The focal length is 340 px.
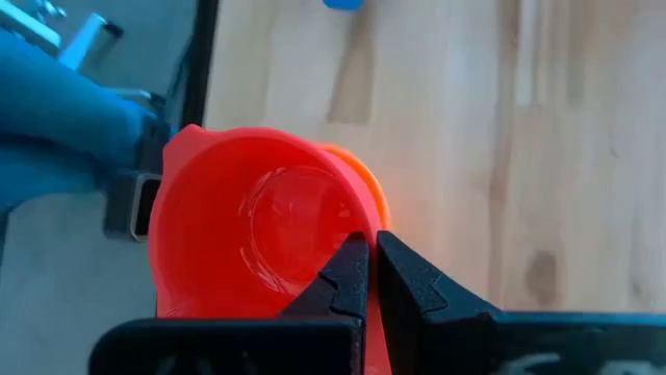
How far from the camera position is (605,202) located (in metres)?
0.200

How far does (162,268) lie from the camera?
0.115 m

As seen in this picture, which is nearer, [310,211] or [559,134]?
[310,211]

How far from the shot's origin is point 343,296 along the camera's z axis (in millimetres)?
65

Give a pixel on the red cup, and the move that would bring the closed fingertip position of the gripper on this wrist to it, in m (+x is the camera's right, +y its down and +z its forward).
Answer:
(250, 234), offset (-0.047, 0.001, 0.030)

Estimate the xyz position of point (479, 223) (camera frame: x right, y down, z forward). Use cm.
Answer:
(9.0, 2.2, 21.6)

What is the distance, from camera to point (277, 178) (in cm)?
13.7

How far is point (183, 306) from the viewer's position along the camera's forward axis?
4.55 inches

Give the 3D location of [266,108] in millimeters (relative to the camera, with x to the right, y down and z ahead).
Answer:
(-55, -61, 258)

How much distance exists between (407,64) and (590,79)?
11.4cm

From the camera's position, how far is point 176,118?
26.7 cm

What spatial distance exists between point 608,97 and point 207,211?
0.779 ft

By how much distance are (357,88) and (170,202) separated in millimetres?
165

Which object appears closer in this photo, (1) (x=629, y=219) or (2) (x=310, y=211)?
(2) (x=310, y=211)

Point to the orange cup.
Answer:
(358, 179)

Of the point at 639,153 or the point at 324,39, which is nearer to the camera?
the point at 639,153

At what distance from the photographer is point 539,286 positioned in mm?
205

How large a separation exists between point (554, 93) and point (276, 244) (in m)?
0.197

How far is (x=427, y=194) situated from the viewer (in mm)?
225
